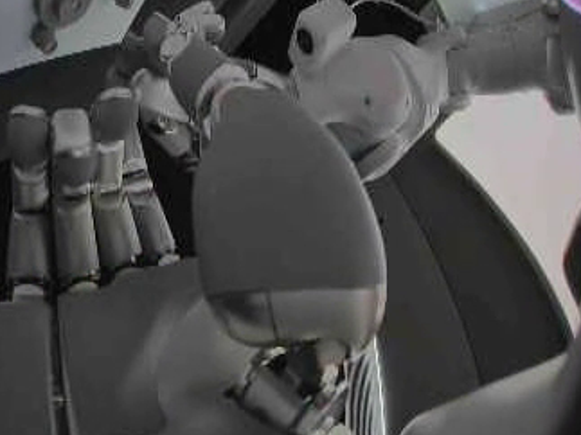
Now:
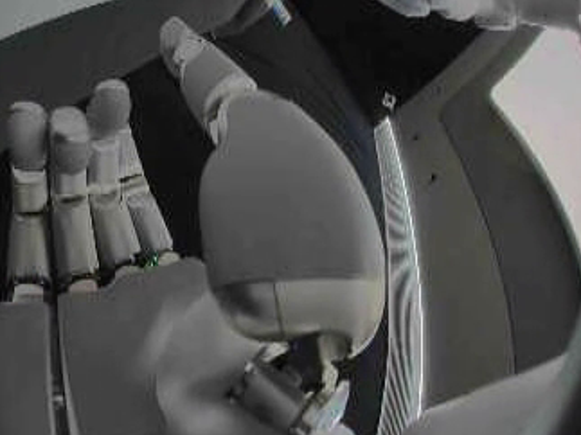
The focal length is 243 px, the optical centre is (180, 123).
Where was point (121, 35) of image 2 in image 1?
[2, 112]
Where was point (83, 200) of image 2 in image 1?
moved
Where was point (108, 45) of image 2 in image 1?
out of view
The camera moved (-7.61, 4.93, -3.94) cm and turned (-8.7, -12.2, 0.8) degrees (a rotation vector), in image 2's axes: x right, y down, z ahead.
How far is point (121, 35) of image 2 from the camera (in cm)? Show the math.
Match in image 1: (2, 112)
Lens distortion: too large to triangulate
Depth ≈ 31.8 cm
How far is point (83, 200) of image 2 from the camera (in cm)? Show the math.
Match in image 1: it moved, so can't triangulate
Depth ≈ 10.3 cm
